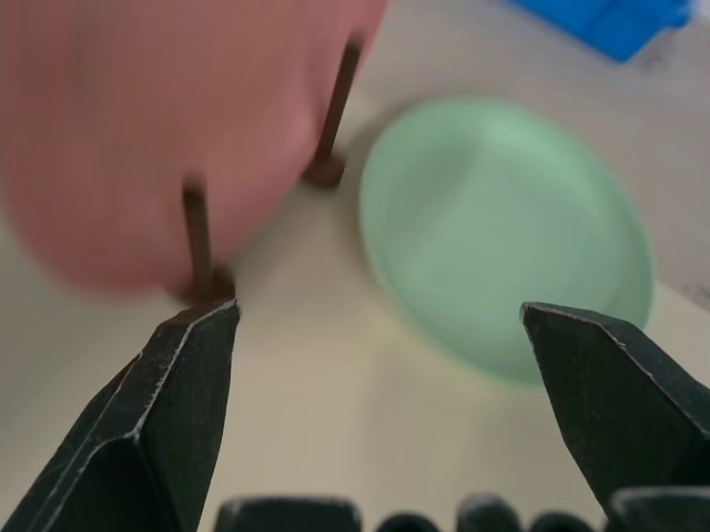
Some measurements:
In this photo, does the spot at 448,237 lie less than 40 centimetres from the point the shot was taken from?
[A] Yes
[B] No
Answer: A
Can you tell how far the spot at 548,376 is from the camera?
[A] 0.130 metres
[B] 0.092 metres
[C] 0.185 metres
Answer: B
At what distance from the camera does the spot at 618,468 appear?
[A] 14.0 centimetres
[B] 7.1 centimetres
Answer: B
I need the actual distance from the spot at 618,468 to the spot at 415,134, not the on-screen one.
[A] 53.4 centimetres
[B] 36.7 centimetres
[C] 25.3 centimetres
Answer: C
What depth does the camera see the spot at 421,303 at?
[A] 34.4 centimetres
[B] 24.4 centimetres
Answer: B
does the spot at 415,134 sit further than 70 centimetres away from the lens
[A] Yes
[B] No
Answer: B
